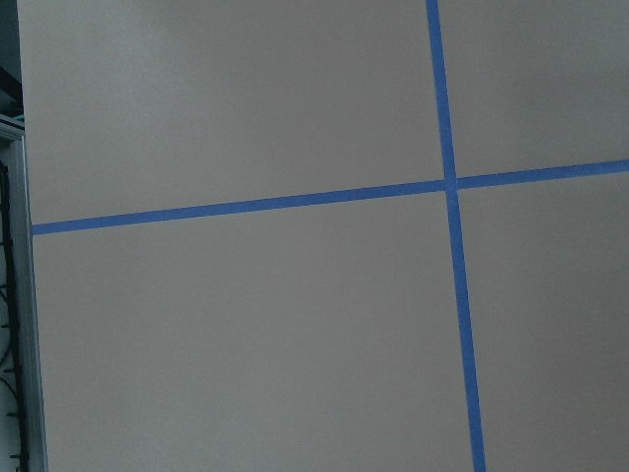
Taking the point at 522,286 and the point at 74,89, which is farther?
the point at 74,89

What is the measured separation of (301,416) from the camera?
0.40 m

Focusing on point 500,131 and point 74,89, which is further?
point 74,89

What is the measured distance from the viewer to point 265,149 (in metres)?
0.41

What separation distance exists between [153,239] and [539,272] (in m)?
0.34

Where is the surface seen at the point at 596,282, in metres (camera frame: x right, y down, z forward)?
(0.229, 0.038, 0.374)

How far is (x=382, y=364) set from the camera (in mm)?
394

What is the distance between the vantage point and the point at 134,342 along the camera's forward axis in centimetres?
42.4

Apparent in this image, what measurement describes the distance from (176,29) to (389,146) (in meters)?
0.23

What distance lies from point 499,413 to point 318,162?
0.26m

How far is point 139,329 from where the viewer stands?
424 millimetres

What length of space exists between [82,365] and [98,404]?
0.04 meters

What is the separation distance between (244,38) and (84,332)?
1.015 feet

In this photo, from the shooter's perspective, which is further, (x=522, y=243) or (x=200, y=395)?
(x=200, y=395)

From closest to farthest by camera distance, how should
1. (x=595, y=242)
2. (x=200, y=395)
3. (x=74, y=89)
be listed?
(x=595, y=242) < (x=200, y=395) < (x=74, y=89)

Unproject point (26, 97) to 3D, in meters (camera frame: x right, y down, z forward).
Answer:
(-0.280, -0.134, 0.448)

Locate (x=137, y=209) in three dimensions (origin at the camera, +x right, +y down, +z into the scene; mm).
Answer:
(-164, -25, 429)

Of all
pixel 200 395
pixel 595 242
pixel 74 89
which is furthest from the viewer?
pixel 74 89

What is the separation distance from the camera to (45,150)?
44.3cm

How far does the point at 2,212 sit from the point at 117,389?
1027 millimetres

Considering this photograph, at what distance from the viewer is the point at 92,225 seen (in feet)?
1.42

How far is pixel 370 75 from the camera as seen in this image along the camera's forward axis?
1.326 ft

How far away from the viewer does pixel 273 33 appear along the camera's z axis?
41.7cm
